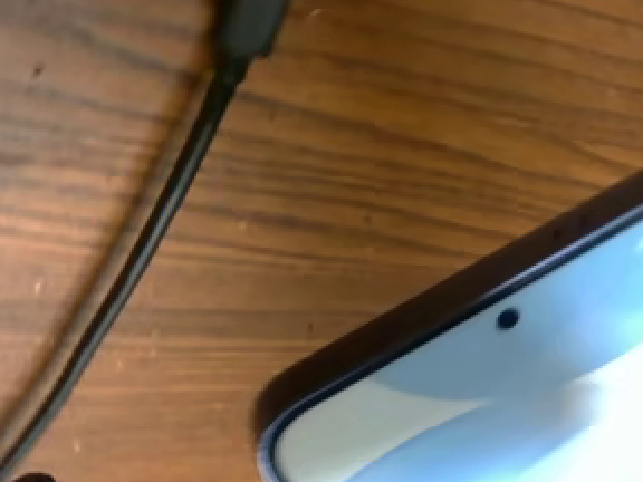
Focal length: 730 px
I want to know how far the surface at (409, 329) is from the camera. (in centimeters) Roughly 9.4 cm from the viewpoint.
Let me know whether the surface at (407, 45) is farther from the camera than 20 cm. No.
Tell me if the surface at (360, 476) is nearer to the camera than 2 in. No.
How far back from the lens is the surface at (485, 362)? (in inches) I'd estimate 3.9 in.
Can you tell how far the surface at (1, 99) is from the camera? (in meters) Roughly 0.139 m from the viewpoint.
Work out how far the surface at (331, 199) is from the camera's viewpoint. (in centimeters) About 18.6 cm from the camera.
